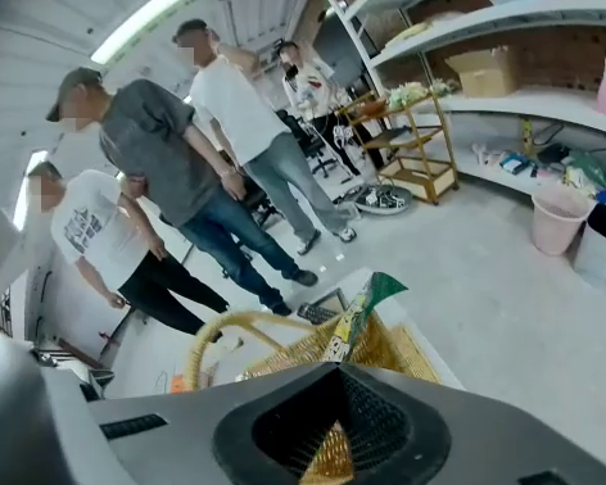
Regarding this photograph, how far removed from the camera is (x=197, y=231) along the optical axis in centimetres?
93.7

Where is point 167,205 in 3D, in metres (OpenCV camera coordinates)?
(-0.632, -0.180, 0.844)

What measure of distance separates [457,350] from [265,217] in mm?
2477

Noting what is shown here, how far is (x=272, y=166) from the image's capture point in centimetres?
118.7

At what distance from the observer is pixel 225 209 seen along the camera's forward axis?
94.2 centimetres

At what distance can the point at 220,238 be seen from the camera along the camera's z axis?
3.273 feet

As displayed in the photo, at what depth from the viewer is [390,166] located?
5.253 feet

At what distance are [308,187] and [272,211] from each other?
56.85 inches

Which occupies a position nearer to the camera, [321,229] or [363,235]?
[363,235]

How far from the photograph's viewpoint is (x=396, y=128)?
1.294 m

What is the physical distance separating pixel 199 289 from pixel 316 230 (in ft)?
3.368

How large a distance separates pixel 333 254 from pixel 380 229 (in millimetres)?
388

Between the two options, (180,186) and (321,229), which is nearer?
(180,186)

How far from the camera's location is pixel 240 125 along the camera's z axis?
1015mm

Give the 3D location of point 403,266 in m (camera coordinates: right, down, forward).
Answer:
(0.544, 0.122, 0.950)

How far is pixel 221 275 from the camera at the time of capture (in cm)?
247.5

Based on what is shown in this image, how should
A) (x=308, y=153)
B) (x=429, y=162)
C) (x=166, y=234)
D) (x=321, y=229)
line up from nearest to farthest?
(x=429, y=162)
(x=321, y=229)
(x=308, y=153)
(x=166, y=234)
